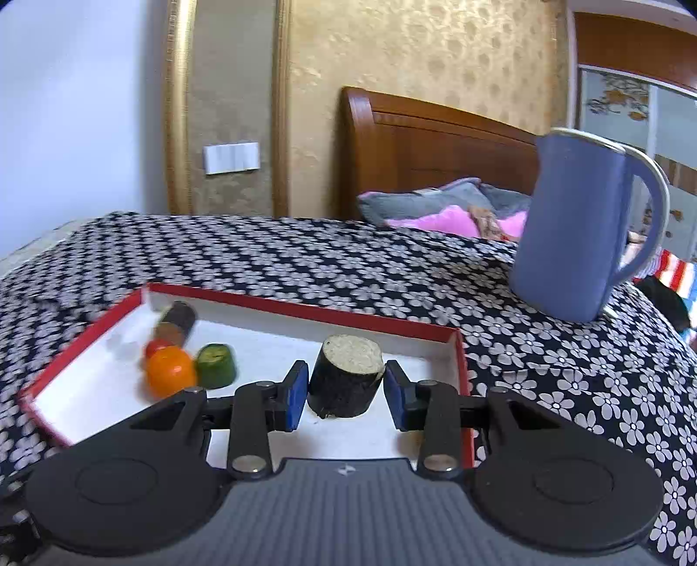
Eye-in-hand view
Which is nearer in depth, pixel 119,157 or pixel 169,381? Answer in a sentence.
I'd say pixel 169,381.
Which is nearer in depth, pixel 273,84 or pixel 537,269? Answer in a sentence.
I'd say pixel 537,269.
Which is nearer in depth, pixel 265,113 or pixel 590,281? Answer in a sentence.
I'd say pixel 590,281.
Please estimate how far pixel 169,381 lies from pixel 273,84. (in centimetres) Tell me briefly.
Somewhere around 101.3cm.
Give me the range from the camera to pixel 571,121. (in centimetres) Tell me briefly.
Estimated at 218.2cm.
